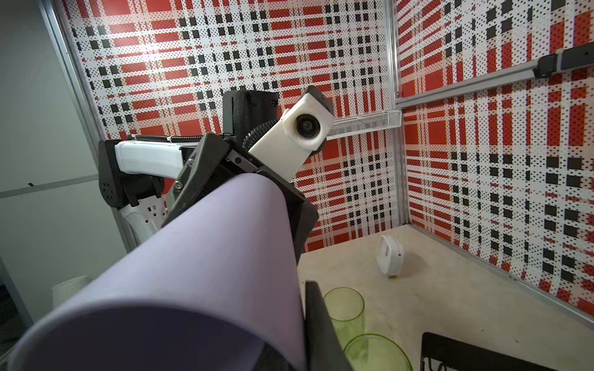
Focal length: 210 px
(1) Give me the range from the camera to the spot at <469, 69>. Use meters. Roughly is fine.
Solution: Around 0.54 m.
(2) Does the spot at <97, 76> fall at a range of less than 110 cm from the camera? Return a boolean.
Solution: true
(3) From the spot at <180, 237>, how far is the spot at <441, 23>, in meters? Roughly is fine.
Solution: Somewhere around 0.80 m.
